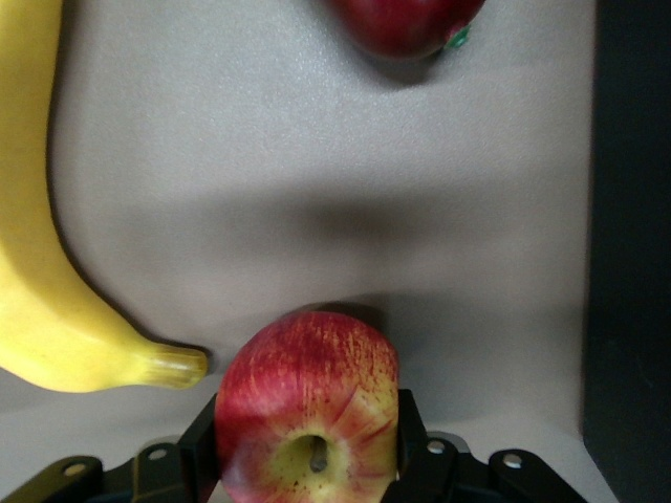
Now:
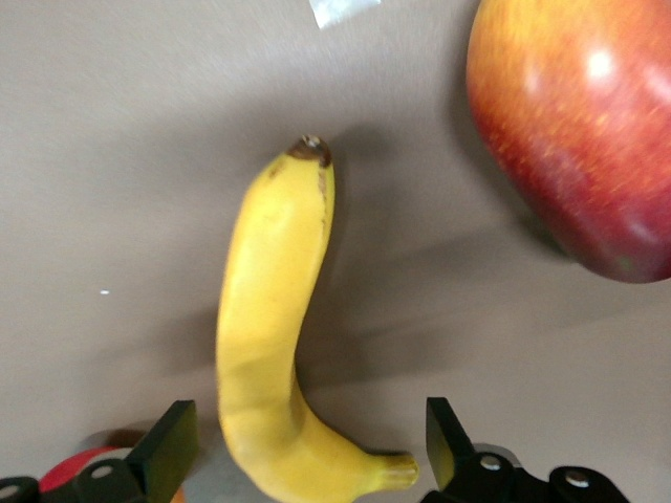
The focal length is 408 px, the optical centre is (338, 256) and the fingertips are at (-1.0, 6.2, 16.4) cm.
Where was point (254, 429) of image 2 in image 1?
out of view
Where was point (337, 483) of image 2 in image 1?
[66, 345]
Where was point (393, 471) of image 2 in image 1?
[166, 360]
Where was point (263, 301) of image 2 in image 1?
out of view
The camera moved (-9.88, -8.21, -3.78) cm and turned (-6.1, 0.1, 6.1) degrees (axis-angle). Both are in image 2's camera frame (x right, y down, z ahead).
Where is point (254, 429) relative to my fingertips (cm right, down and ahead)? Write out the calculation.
In image 1: out of view, so can't triangulate
Estimated depth ~ 16.5 cm
Right of the camera = (x - centre x) * depth / focal length = (254 - 338) * 16.5 / 408 = -3.4 cm
Down from the camera = (y - centre y) * depth / focal length = (429 - 256) * 16.5 / 408 = 7.0 cm
Offset = (right, down, depth) - fingertips = (-3.4, 7.0, 16.5) - (-1.0, 6.2, 16.4) = (-2.4, 0.8, 0.1) cm
Between the fingers? maybe
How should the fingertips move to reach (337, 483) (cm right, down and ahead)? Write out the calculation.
In image 1: (66, 345)
Lens distortion: small
Corrected for the turn = (66, 345) rotated by (6.1, -0.1, -6.1) degrees = (79, 328)
Disparity in x = 79 - 337 = -258 px
Pixels from centre = 79 - 338 = -259 px
Depth = (focal length * move right - pixels from centre * move ahead) / disparity = (408 * (-9.88) - (-259) * (-3.78)) / (-258) = (-4031.04 - 979.02) / (-258) = -5010.06 / (-258) = 19.4 cm
Right of the camera = (x - centre x) * depth / focal length = (337 - 338) * 19.4 / 408 = 0.0 cm
Down from the camera = (y - centre y) * depth / focal length = (483 - 256) * 19.4 / 408 = 10.8 cm
Offset = (right, down, depth) - fingertips = (0.0, 10.8, 19.4) - (-1.0, 6.2, 16.4) = (1.0, 4.6, 3.0) cm
Between the fingers? no
